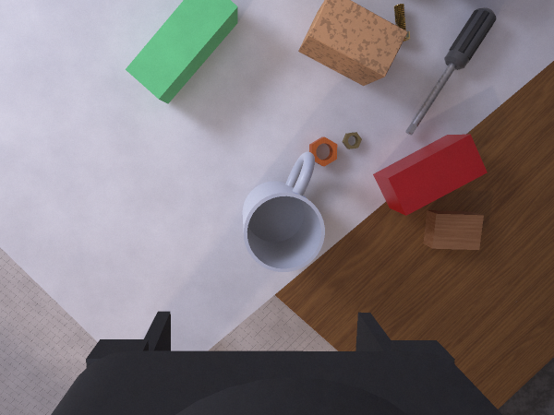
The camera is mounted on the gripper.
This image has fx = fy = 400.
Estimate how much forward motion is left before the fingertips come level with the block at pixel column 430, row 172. 0.216m
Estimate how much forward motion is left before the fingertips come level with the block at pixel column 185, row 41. 0.207m
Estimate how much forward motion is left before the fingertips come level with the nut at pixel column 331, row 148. 0.244m
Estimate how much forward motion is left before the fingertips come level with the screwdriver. 0.237m
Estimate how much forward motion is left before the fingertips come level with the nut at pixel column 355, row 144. 0.251m
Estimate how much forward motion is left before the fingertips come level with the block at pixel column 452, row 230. 0.239m
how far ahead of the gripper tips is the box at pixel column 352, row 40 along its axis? 0.195m
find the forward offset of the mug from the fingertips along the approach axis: 0.253m
